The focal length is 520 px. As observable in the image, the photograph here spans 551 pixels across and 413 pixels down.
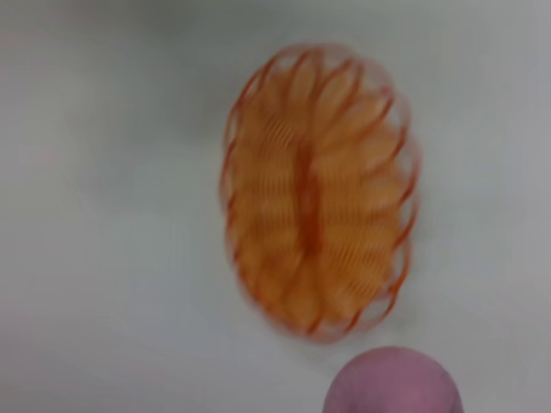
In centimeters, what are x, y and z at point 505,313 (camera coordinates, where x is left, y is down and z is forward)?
(-16.0, 7.6, 37.6)

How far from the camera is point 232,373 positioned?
13.30 inches

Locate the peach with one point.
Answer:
(392, 385)

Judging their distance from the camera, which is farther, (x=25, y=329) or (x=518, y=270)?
(x=518, y=270)

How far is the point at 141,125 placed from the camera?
345mm

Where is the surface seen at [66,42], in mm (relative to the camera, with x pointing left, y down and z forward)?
(139, -107, 341)

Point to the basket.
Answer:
(314, 190)

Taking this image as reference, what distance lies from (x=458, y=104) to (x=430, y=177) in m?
0.061

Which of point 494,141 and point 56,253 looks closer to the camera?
point 56,253

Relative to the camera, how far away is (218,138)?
354mm

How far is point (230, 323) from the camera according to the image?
34.2cm

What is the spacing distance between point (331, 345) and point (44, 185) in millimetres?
212

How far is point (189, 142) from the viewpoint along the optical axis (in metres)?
0.350

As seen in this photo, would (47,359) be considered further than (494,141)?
No

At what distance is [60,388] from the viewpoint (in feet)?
1.040

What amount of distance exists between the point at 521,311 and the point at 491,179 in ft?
0.322

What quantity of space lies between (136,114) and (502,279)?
0.281 m

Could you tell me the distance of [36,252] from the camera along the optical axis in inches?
12.75

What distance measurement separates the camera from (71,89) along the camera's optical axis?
338 millimetres
